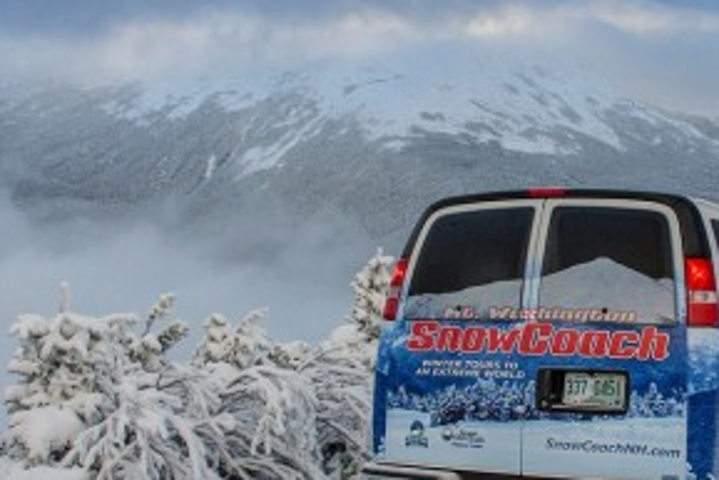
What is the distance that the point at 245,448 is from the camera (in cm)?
972

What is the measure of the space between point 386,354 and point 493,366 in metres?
0.70

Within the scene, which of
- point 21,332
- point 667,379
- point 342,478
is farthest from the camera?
point 342,478

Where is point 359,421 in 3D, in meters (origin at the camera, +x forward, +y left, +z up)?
(10.57, 0.00, -1.80)

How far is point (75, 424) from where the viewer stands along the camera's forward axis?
8.25 m

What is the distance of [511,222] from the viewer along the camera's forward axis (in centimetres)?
598

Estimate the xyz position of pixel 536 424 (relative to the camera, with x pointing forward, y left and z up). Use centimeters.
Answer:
(550, -92, -96)

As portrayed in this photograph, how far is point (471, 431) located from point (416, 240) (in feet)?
4.07

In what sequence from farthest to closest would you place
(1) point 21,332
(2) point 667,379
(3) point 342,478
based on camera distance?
(3) point 342,478 → (1) point 21,332 → (2) point 667,379

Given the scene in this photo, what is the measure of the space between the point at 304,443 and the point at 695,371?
5.29 m

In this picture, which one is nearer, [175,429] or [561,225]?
[561,225]

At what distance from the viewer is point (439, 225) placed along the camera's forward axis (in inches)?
248

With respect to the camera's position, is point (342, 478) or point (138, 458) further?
point (342, 478)

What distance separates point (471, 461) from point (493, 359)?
57cm

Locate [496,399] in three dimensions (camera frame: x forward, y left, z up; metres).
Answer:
(5.62, -0.73, -0.85)

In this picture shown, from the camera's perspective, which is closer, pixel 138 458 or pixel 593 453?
pixel 593 453

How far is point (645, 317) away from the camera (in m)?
5.36

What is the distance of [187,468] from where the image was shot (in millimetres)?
8722

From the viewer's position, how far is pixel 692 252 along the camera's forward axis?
5413mm

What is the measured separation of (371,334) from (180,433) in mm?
4752

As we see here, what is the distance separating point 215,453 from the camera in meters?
9.30

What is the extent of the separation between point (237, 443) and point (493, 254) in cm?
452

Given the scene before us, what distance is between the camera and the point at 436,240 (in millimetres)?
6259
